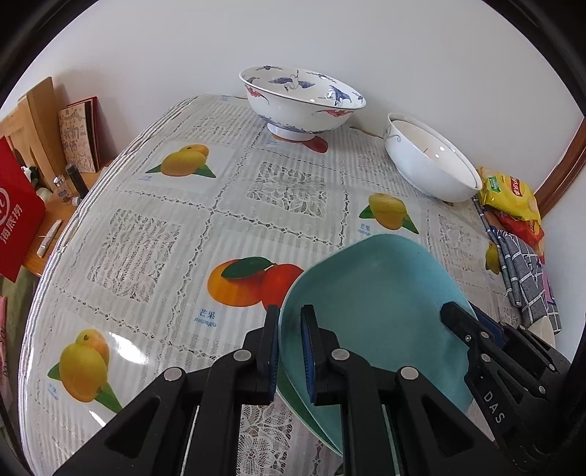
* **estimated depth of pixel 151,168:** 0.212 meters
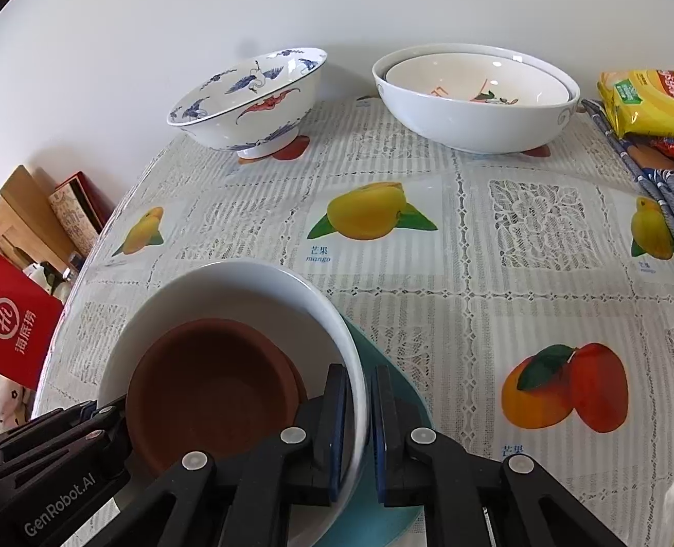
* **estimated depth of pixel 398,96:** 0.215 meters
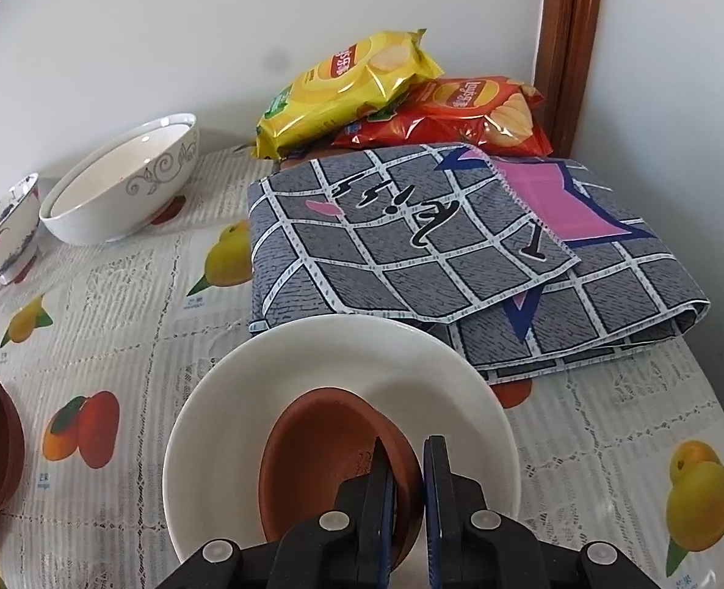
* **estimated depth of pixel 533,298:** 0.192 meters
